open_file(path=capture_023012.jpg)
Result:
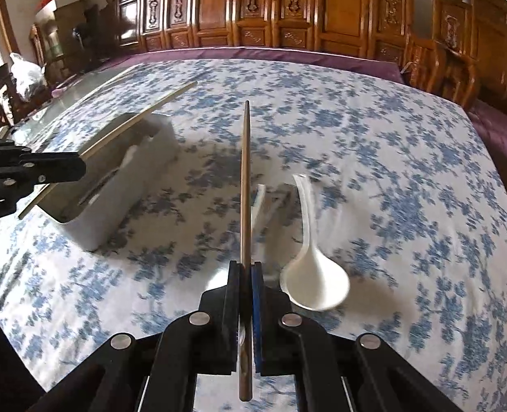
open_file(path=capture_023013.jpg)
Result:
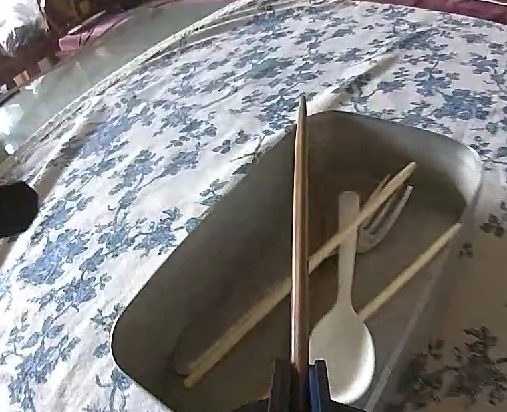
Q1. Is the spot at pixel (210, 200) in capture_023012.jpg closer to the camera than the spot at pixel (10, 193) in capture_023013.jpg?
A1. no

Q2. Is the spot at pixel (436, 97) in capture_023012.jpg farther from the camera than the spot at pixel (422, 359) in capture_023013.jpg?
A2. yes

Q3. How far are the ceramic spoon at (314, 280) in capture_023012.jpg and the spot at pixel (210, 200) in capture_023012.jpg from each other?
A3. approx. 149 mm

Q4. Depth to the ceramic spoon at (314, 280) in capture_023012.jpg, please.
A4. approx. 205 mm

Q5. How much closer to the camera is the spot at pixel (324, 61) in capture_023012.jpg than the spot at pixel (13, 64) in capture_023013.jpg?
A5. 555 mm

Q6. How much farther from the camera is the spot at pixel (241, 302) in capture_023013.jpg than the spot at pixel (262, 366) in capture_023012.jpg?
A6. 170 mm

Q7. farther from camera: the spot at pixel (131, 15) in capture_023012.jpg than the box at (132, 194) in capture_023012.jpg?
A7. yes

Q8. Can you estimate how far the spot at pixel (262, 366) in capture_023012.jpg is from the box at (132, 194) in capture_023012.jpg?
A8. approx. 267 mm

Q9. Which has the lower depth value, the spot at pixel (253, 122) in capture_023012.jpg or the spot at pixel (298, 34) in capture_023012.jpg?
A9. the spot at pixel (253, 122) in capture_023012.jpg

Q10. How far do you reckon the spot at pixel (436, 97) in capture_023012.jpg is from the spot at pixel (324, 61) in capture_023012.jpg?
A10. approx. 572 mm

